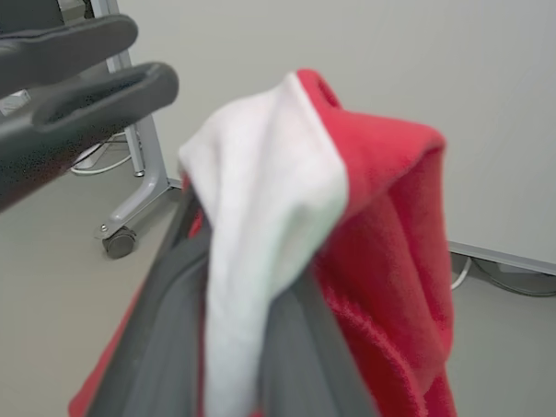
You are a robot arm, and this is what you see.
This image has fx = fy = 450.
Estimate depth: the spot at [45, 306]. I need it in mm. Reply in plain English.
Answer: I'd say 800 mm.
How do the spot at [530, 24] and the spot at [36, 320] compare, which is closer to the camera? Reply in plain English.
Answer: The spot at [530, 24] is closer to the camera.
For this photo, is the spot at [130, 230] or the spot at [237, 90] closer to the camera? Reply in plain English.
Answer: The spot at [237, 90] is the nearer one.
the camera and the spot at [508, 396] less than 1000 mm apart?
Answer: Yes.
